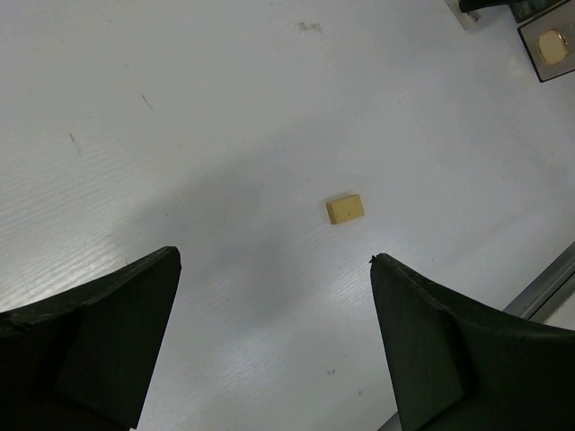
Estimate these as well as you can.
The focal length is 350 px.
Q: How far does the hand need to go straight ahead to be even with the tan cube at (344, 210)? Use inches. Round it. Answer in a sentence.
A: The gripper's remaining advance to be level with the tan cube at (344, 210) is 5 inches.
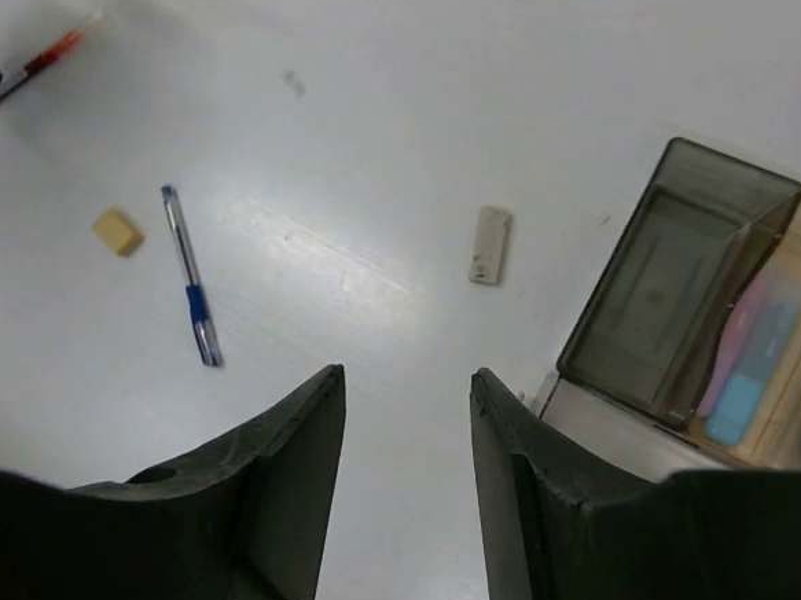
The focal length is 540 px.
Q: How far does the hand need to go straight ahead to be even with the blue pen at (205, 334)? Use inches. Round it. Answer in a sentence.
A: The gripper's remaining advance to be level with the blue pen at (205, 334) is 6 inches.
